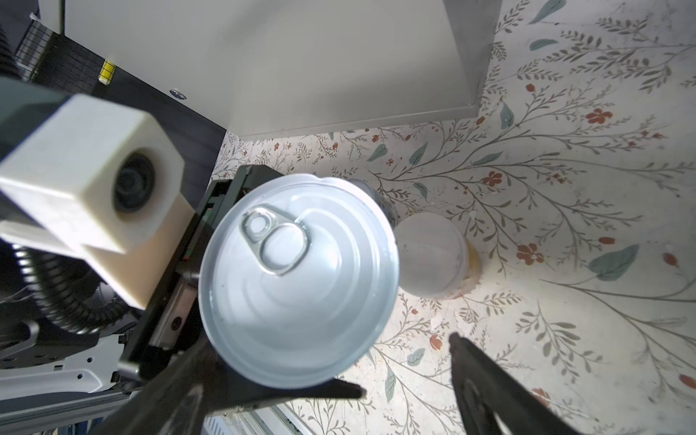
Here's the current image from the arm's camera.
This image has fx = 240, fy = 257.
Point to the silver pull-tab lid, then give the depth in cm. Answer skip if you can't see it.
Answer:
(297, 278), 9.3 centimetres
